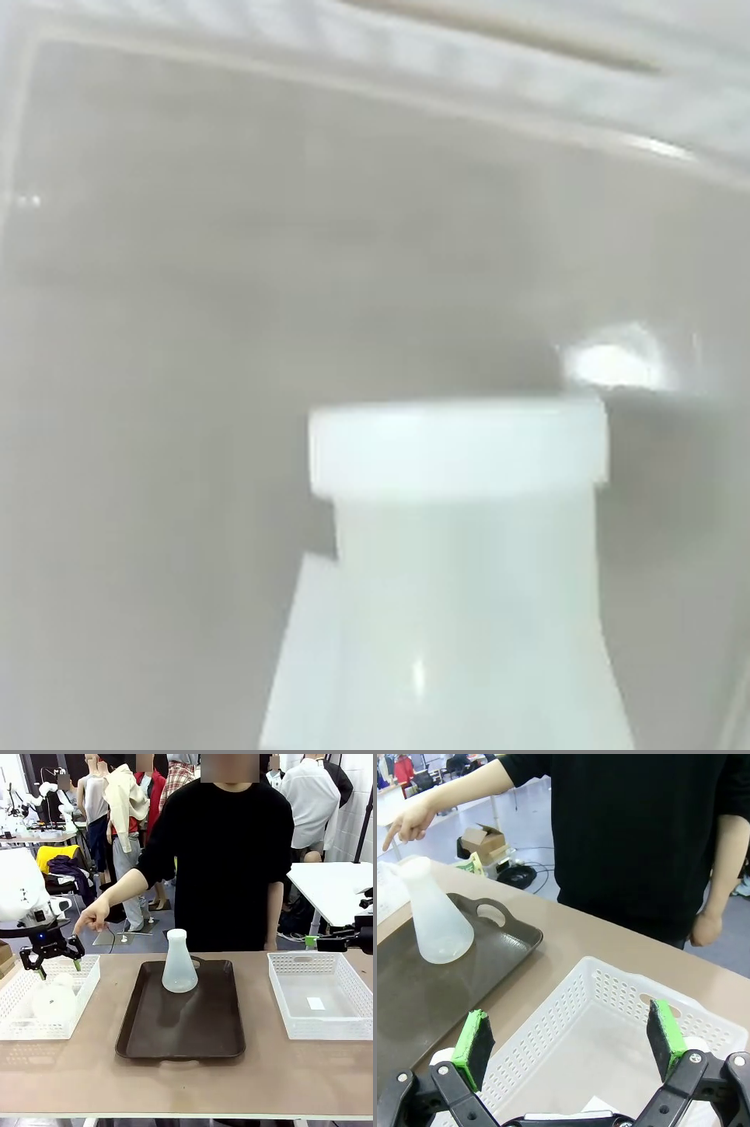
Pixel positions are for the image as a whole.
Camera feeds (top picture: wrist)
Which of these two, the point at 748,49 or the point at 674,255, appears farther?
the point at 674,255

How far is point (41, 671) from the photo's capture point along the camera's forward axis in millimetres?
226

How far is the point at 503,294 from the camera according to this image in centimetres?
20.4

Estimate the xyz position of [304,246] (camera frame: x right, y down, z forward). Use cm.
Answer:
(-1.4, -2.6, 20.4)

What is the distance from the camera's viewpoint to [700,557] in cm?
21.4

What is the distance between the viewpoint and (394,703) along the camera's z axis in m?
0.167

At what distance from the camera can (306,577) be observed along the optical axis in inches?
8.58

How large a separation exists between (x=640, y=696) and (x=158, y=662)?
0.110 metres

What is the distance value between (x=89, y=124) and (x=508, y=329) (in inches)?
3.72

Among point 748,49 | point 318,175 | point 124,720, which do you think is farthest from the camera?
point 124,720

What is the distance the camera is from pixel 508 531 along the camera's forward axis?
159 mm

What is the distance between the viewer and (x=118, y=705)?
8.94 inches

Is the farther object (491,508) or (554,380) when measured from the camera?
(554,380)

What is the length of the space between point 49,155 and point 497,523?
0.387ft

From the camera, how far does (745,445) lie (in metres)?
0.209

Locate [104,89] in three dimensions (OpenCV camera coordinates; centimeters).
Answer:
(-5.5, -5.8, 19.9)

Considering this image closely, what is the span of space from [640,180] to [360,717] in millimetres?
116
